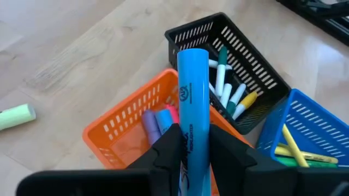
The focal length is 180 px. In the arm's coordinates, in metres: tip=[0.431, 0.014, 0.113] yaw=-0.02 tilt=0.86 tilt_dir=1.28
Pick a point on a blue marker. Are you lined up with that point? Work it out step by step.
Blue marker: pixel (193, 81)
Going straight down, the gripper lands at: (192, 130)
Error right in the picture ~ -0.009 m
Error up in the picture ~ 0.017 m
Picture right, in the arm's axes = (cos(yaw), sin(yaw)) = (cos(-0.02), sin(-0.02)) = (1.000, -0.020)
Picture up, in the arm's axes = (-sin(yaw), cos(yaw)) = (0.020, 1.000)
Move = error right * picture right + error up * picture up = -0.009 * (1.000, -0.020) + 0.017 * (0.020, 1.000) = (-0.009, 0.017) m
Target = tip + move = (0.431, 0.014) + (-0.009, 0.017) = (0.422, 0.031) m
Length of the move = sqrt((-0.009)**2 + 0.017**2) = 0.019 m
Lined up (within 0.02 m)? 0.019 < 0.02, so yes
